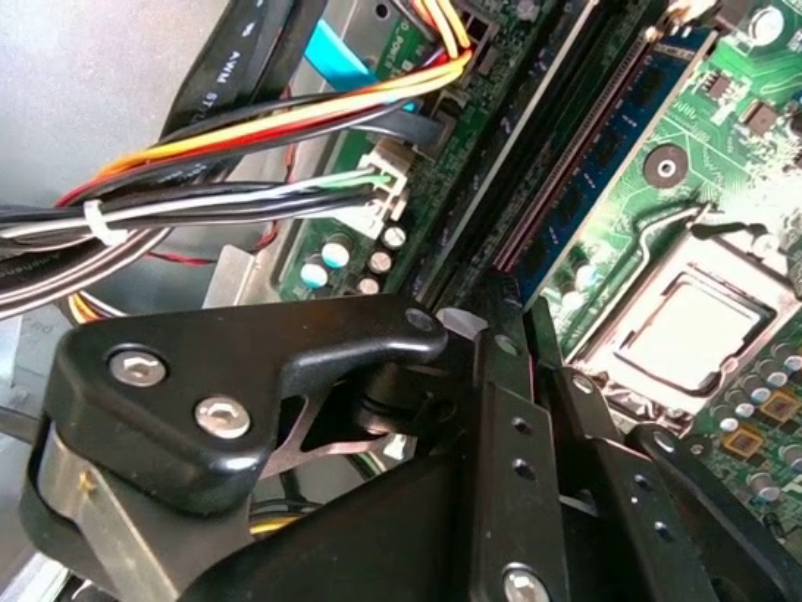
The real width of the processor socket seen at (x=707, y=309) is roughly 5.5 cm.
